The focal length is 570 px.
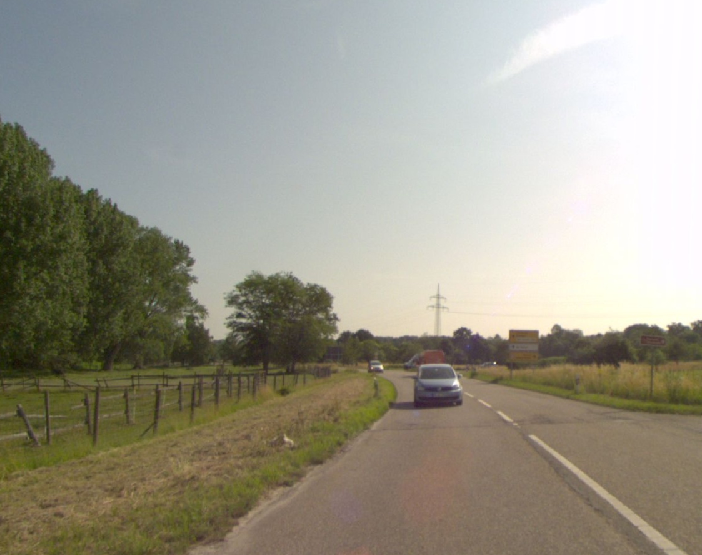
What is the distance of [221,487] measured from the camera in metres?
7.86

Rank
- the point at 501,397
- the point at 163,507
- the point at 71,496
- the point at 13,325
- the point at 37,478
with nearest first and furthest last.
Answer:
the point at 163,507 → the point at 71,496 → the point at 37,478 → the point at 501,397 → the point at 13,325

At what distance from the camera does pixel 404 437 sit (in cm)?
1306

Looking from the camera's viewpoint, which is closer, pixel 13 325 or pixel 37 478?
pixel 37 478

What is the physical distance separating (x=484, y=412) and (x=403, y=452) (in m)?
7.07

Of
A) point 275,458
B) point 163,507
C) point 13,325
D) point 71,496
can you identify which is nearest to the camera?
point 163,507

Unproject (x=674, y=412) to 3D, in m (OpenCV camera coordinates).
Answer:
(8.95, 3.62, 14.02)

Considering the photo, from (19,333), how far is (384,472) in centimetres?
7706

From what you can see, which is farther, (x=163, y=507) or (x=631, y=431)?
(x=631, y=431)

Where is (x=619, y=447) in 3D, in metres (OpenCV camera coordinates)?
(4.96, 3.06, 9.40)

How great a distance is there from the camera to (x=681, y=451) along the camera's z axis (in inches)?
341

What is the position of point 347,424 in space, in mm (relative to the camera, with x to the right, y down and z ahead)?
(15, 3611, 13814)

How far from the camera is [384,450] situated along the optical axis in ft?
36.6

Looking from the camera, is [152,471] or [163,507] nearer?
[163,507]

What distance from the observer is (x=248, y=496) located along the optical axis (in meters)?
6.77

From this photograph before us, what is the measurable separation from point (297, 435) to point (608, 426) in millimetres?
7234

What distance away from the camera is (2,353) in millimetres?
73949

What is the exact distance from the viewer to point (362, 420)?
15.2m

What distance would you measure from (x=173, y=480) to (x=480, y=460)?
4693 millimetres

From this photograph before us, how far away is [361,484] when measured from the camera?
794 cm

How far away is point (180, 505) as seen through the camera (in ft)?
22.6

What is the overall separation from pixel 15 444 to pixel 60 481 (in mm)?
10663

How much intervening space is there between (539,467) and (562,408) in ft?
32.7
